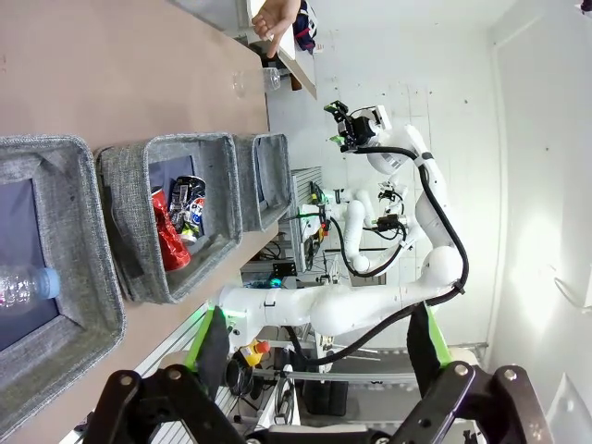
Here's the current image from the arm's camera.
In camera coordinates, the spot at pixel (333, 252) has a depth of 2.56 m.
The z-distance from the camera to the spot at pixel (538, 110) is 2.14 m.
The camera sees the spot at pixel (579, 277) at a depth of 1.69 m.
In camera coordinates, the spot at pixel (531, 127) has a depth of 2.33 m.
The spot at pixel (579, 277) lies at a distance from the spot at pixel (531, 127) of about 1.37 m.
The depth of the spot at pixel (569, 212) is 1.84 m.
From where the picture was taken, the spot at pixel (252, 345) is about 1.06 m away.
